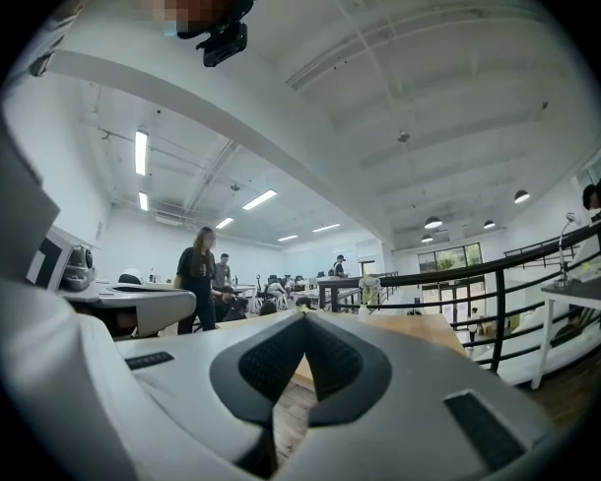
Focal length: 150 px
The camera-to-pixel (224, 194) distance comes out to 4.35 m.
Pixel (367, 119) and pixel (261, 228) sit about 6.05 m from each other.
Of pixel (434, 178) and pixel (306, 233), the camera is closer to pixel (434, 178).
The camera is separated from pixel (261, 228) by 7.03 m.
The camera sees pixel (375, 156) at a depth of 2.87 m.
